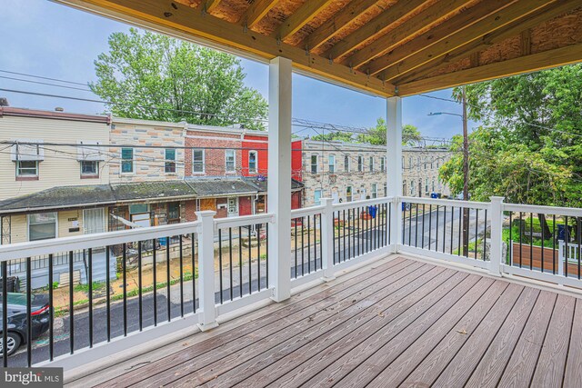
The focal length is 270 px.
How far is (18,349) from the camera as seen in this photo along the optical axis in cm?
209

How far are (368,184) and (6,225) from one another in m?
4.83

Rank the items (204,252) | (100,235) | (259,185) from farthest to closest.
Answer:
1. (259,185)
2. (204,252)
3. (100,235)

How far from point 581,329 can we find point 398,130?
116 inches

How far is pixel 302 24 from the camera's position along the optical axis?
239 cm

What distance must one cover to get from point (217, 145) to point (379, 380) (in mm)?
2979

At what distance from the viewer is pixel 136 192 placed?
2.48 metres

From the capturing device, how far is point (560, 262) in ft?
10.6

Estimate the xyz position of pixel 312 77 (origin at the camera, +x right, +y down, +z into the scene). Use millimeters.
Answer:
(260, -1414, 3254)

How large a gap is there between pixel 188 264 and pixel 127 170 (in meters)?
1.06

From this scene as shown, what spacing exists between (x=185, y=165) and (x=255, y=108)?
10.6ft

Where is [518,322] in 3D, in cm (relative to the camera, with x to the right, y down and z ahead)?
(202, 114, 238)

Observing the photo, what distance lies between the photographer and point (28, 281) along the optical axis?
5.40 ft

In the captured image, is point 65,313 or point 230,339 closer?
point 230,339

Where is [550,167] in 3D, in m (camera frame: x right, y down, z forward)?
(5.86, -0.60, 6.05)

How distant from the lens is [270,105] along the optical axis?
2742 mm

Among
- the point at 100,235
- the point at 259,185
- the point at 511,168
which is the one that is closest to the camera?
the point at 100,235

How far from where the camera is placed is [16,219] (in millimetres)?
1869

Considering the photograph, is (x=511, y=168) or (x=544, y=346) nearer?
(x=544, y=346)

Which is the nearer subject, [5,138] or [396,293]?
[5,138]

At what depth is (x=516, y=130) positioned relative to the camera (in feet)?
23.4

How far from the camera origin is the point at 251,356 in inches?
77.4

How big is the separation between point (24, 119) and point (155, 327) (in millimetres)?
1821
